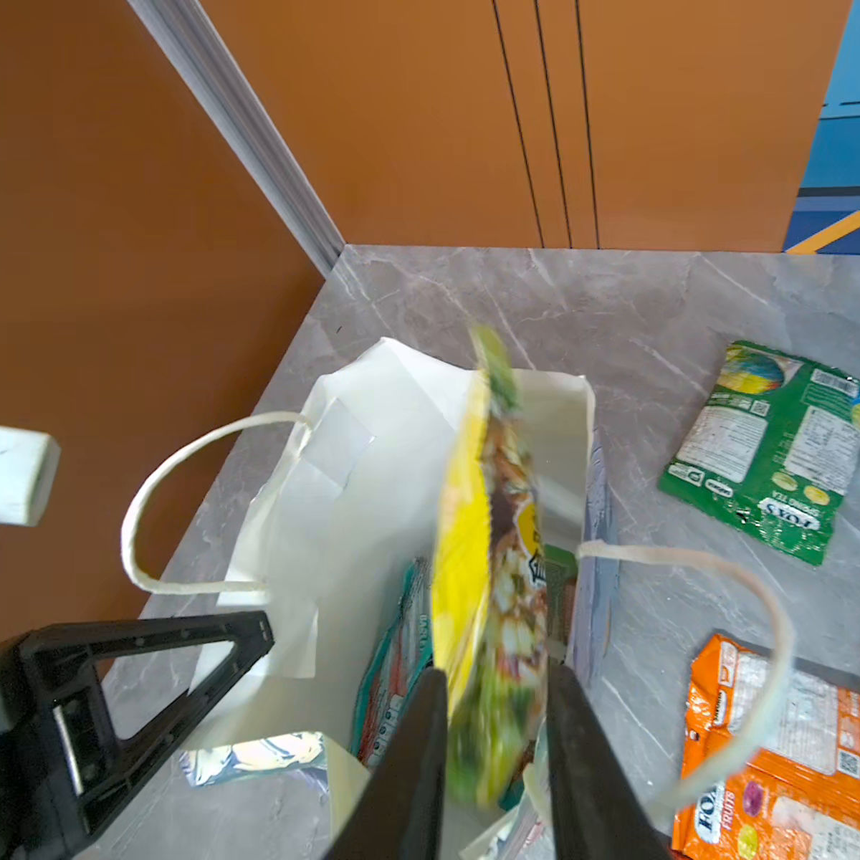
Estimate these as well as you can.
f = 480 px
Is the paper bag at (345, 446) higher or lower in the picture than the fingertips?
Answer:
higher
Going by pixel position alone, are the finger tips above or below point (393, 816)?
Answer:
above
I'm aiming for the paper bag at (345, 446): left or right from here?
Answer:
left
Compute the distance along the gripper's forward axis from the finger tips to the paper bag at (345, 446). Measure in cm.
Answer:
17.0
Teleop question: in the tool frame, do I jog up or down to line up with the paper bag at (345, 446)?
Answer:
down
